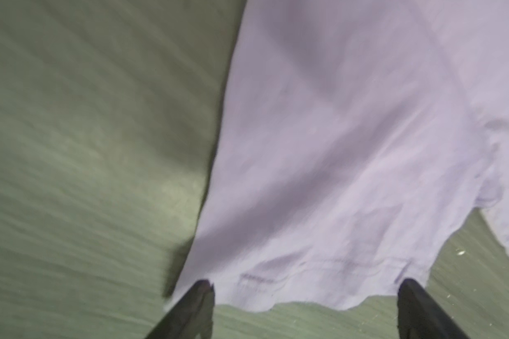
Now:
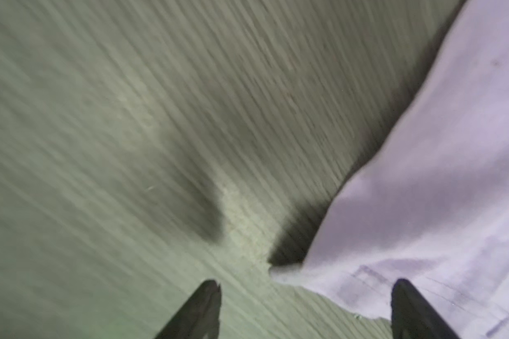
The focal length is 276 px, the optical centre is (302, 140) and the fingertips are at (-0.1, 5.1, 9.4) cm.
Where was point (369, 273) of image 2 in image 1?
[249, 278]
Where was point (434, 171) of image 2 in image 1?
[273, 185]
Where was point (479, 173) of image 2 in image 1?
[313, 174]
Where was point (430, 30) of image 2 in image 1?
[213, 89]
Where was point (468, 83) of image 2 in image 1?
[266, 115]
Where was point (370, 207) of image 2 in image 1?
[230, 229]
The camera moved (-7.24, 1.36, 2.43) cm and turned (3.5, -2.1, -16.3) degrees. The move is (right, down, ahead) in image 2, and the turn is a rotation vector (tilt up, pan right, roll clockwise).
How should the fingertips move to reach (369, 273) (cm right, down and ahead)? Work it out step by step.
Match in image 1: (249, 278)
Lens distortion: small
Without the rotation = (249, 278) rotated by (-3.5, 2.1, 16.3) degrees = (218, 278)
Disparity in x = 218 - 369 = -151 px
Pixels from centre = 218 - 302 = -84 px
Depth = (focal length × move right - pixels from centre × move ahead) / disparity = (276 × (-7.24) - (-84) × 2.43) / (-151) = (-1998.24 - (-204.12)) / (-151) = -1794.12 / (-151) = 11.9 cm
Right of the camera ≈ 2.9 cm
Down from the camera ≈ 5.4 cm
Offset = (right, down, depth) - fingertips = (2.9, 5.4, 11.9) - (-0.1, 5.1, 9.4) = (3.0, 0.3, 2.5) cm
Between the fingers? no
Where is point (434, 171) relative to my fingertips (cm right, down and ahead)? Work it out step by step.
Match in image 1: (273, 185)
Lens distortion: small
Without the rotation = (273, 185) rotated by (-3.5, 2.1, 16.3) degrees = (269, 193)
Disparity in x = 269 - 434 = -165 px
Pixels from centre = 269 - 302 = -33 px
Depth = (focal length × move right - pixels from centre × move ahead) / disparity = (276 × (-7.24) - (-33) × 2.43) / (-165) = (-1998.24 - (-80.19)) / (-165) = -1918.05 / (-165) = 11.6 cm
Right of the camera = (x - centre x) × depth / focal length = (434 - 302) × 11.6 / 276 = 5.5 cm
Down from the camera = (y - centre y) × depth / focal length = (171 - 140) × 11.6 / 276 = 1.3 cm
Offset = (right, down, depth) - fingertips = (5.5, 1.3, 11.6) - (-0.1, 5.1, 9.4) = (5.6, -3.8, 2.2) cm
Between the fingers? no
